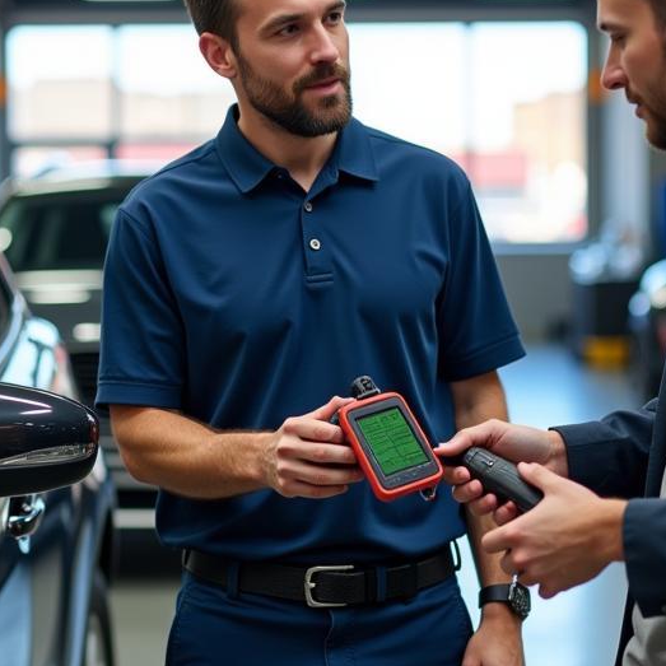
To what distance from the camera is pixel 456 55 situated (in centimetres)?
1873

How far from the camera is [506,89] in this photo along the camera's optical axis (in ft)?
61.7

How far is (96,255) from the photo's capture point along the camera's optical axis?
6.50 m

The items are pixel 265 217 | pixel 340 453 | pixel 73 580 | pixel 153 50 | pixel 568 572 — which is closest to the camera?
pixel 568 572

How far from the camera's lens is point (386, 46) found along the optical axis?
61.2 feet

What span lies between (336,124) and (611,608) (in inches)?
161

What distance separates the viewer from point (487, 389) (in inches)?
81.6

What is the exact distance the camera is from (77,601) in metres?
2.82

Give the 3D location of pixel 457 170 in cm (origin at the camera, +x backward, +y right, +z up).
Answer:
(-207, 17, 22)

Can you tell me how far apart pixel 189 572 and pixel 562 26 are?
17451mm

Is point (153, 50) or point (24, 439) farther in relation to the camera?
point (153, 50)

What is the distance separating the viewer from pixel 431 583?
76.9 inches

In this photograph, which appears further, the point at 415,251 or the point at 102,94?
the point at 102,94

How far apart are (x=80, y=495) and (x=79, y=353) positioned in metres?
2.76

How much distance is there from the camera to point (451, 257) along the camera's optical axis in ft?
6.67

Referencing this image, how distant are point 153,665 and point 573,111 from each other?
15.1 meters

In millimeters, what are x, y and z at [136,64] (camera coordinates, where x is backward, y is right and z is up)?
(-18534, -2394, 3280)

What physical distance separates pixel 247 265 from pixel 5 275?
1.32 m

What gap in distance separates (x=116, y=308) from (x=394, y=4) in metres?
16.9

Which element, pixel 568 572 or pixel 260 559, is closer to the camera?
pixel 568 572

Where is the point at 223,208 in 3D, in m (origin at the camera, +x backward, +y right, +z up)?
(-1.96, -0.14, 0.16)

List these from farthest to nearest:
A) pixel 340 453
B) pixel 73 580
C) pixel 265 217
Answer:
pixel 73 580 > pixel 265 217 > pixel 340 453

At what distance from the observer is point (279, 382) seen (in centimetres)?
191
